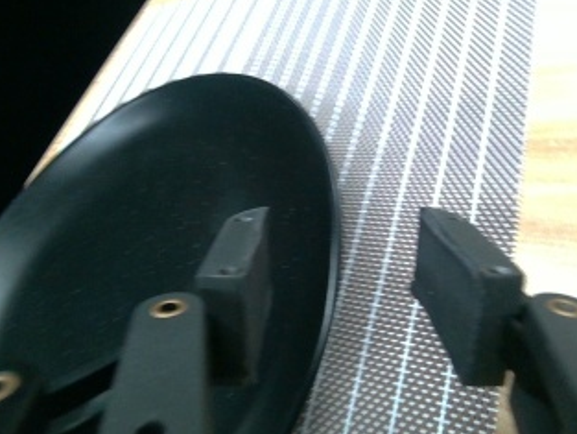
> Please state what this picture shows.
The picture shows a gripper with two dark fingers positioned over the rim of a black plate or shallow dish, which rests on a grey woven mat.
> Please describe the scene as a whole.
A smooth, black, round dish lies on a grey woven mat with pale stripes, and a light wood-coloured surface is visible beyond the mat's edges. Two dark gripper fingers enter from the bottom of the view, one in front of the dish and the other over the mat to its right. The upper left corner of the scene is very dark.
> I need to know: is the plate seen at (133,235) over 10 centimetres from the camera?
Yes
